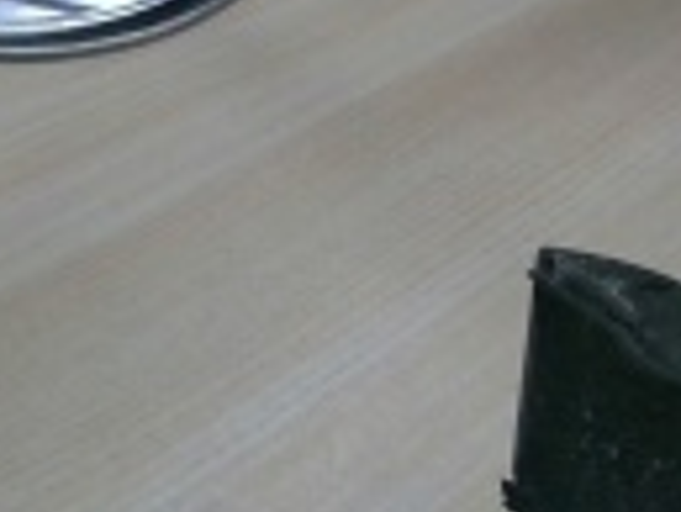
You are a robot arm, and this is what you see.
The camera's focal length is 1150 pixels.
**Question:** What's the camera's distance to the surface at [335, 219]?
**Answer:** 9.3 in

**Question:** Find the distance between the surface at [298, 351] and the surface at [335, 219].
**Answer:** 1.4 in

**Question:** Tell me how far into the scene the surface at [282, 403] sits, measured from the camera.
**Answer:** 8.0 in

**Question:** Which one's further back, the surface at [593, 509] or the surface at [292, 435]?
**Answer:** the surface at [292, 435]

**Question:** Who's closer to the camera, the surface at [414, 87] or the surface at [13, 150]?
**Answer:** the surface at [13, 150]

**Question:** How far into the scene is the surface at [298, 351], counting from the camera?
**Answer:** 8.4 in

